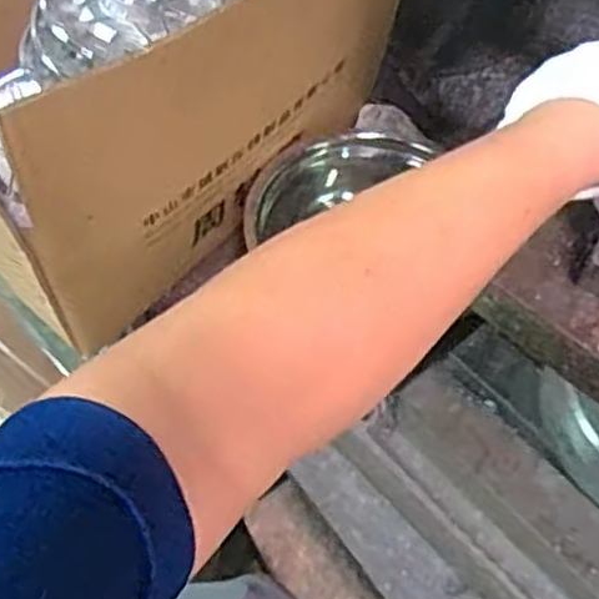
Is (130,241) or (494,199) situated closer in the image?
(494,199)

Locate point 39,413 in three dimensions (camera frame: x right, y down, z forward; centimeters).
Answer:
(-9.3, 4.1, 29.6)

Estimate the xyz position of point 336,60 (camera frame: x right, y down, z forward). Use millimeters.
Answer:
(34, -223, 774)

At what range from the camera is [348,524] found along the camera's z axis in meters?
0.709

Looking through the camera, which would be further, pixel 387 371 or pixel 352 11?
pixel 352 11

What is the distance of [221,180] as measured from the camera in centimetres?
74.9

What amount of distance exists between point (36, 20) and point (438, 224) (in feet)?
1.288

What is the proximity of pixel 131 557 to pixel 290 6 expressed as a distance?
1.542 ft

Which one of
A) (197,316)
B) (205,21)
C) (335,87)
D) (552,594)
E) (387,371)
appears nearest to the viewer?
(197,316)

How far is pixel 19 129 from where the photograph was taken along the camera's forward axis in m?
0.531

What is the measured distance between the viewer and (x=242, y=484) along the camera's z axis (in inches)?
13.25

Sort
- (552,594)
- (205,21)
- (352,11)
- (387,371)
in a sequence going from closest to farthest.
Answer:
1. (387,371)
2. (205,21)
3. (552,594)
4. (352,11)

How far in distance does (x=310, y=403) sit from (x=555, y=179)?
0.507 ft

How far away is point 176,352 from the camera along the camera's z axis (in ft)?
1.055

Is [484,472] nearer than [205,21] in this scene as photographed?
No

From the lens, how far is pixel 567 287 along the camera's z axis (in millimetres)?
457

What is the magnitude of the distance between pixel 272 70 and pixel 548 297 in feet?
1.082

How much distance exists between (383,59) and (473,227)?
23.73 inches

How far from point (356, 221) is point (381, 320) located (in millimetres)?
42

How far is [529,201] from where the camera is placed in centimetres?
38.4

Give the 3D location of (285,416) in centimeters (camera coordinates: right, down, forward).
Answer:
(-0.6, 4.6, 33.7)

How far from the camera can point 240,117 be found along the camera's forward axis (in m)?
0.701

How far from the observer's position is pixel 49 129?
21.63 inches
